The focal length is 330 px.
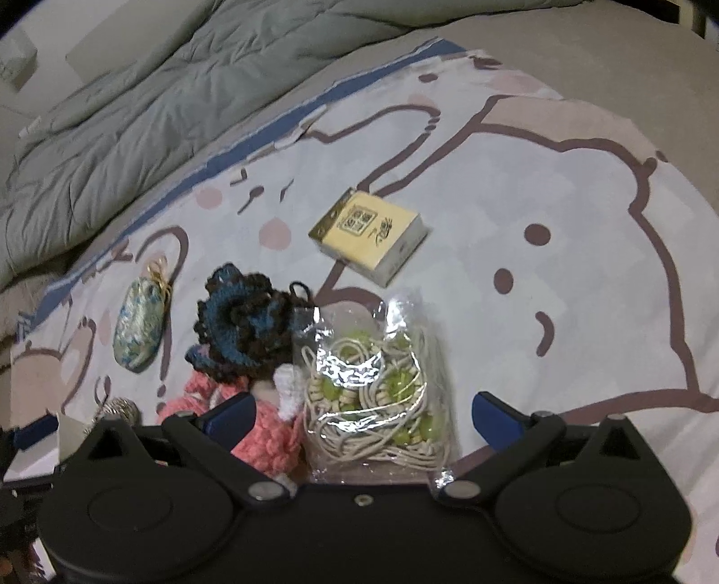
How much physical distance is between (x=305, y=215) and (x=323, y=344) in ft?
0.480

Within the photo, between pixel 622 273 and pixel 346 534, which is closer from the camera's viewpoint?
pixel 346 534

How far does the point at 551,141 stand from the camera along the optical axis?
227mm

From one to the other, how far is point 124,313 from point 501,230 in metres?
0.346

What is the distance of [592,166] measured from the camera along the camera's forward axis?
205 millimetres

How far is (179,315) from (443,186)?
25.6 cm

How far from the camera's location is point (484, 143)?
247 millimetres

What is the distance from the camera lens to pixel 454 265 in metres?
0.213

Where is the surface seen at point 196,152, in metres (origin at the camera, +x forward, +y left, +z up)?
(0.464, 0.287, 0.268)

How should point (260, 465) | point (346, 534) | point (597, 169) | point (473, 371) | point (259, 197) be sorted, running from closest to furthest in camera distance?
point (346, 534)
point (260, 465)
point (473, 371)
point (597, 169)
point (259, 197)

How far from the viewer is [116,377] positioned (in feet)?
0.896

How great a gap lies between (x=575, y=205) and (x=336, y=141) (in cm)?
23.4

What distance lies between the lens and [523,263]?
7.74 inches

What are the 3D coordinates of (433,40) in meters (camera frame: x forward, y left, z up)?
(0.384, -0.103, 0.420)

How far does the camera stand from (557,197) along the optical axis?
0.206 m

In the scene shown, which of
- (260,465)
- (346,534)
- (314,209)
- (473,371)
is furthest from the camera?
(314,209)

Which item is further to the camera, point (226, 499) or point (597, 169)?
point (597, 169)

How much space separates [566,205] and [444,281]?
4.36 inches

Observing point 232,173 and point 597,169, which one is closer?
point 597,169

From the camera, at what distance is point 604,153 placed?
204mm

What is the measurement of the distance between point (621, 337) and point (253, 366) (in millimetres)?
225

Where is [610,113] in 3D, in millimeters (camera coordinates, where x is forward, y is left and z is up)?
(197, -214, 175)

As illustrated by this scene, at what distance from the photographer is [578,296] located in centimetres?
17.5
